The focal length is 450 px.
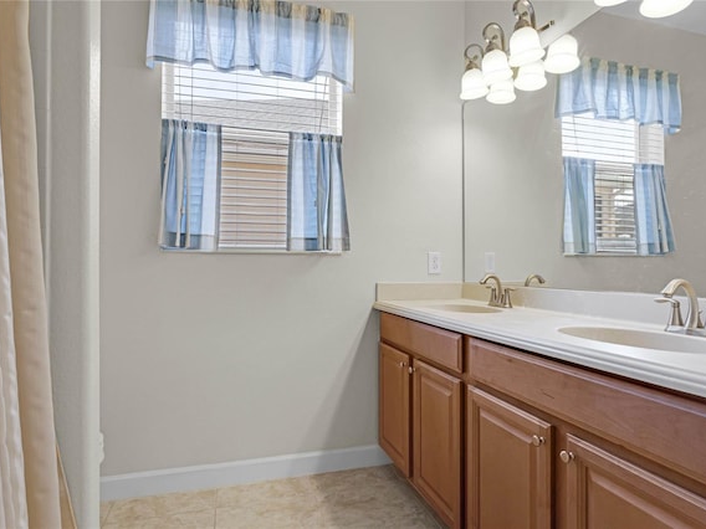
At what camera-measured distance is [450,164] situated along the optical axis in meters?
2.50

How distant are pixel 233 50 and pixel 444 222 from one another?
137 centimetres

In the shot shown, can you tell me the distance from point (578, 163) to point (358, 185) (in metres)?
1.04

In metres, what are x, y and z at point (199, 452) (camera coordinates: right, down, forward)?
(-0.72, 0.89, 2.13)

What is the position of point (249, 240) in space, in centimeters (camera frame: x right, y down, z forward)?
(-50, -12, 217)

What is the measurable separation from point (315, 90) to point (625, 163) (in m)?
1.46

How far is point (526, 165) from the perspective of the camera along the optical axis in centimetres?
207

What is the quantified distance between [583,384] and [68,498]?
993 mm

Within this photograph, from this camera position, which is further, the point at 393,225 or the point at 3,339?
the point at 393,225

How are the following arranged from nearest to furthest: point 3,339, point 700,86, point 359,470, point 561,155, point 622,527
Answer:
point 3,339, point 622,527, point 700,86, point 561,155, point 359,470

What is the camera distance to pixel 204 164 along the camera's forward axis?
209cm

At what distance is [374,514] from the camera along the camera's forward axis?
188 cm

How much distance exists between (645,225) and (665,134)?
11.6 inches

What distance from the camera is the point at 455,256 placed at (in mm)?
2498

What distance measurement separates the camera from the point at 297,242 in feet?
7.24

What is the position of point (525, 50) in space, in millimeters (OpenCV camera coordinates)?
(712, -885, 1831)

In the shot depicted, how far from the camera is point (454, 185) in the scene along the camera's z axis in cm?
250

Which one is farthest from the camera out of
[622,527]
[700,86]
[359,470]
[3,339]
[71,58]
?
[359,470]

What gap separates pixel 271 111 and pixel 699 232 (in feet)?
5.94

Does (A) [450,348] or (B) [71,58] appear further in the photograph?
(A) [450,348]

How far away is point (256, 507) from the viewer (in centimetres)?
195

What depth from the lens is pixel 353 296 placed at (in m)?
2.33

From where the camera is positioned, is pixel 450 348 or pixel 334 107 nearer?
pixel 450 348
